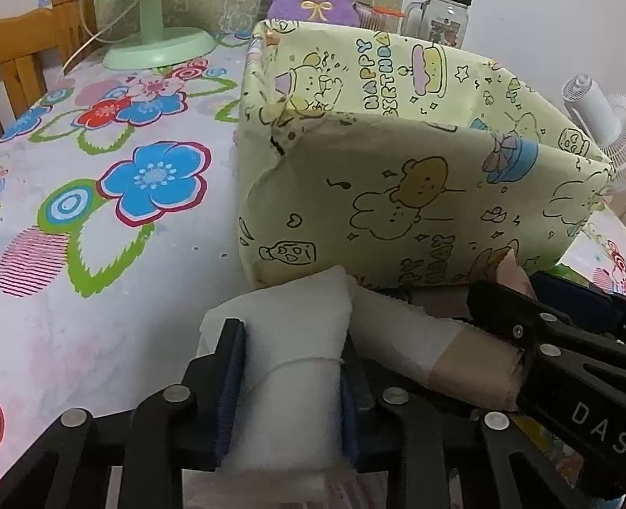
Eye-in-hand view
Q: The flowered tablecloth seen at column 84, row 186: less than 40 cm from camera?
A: yep
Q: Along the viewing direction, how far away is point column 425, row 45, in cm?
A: 21.2 cm
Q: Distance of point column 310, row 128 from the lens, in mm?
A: 96 mm
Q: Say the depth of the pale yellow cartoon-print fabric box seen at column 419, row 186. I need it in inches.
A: 4.7 in
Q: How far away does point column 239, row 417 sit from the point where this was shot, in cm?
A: 8.4 cm
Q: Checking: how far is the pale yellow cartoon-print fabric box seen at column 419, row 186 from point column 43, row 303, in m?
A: 0.194 m
